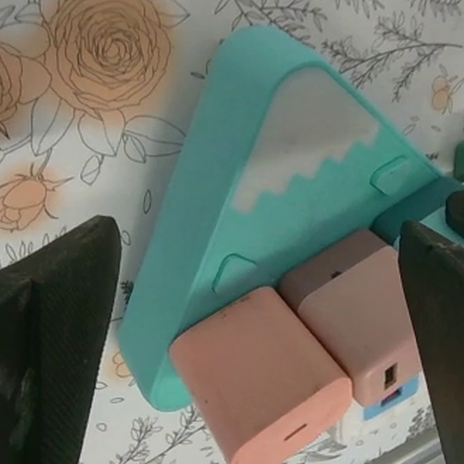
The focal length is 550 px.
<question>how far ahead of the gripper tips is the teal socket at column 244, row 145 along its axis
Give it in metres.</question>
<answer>About 0.022 metres, forward only.</answer>
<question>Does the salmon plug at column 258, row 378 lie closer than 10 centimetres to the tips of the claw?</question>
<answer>Yes.</answer>
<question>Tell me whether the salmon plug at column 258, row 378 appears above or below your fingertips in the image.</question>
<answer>In the image, the salmon plug at column 258, row 378 is below the fingertips.</answer>
